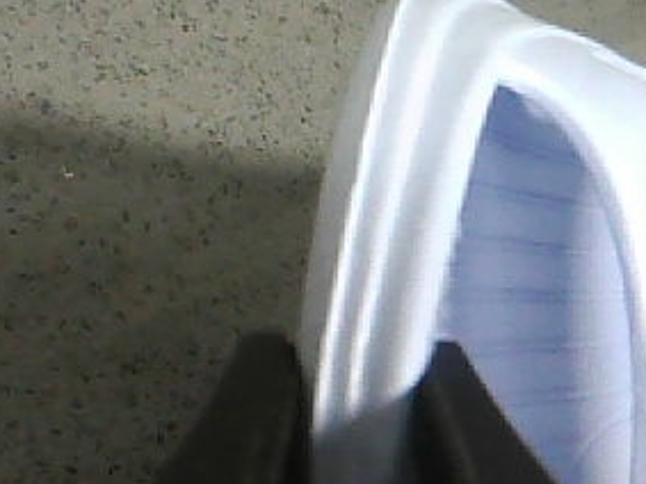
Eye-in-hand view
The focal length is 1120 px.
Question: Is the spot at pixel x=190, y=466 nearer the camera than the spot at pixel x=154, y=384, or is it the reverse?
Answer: The spot at pixel x=190, y=466

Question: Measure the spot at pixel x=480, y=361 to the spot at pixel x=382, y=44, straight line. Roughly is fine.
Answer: Around 0.06 m

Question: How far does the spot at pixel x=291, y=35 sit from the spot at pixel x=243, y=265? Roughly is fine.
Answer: Around 0.10 m

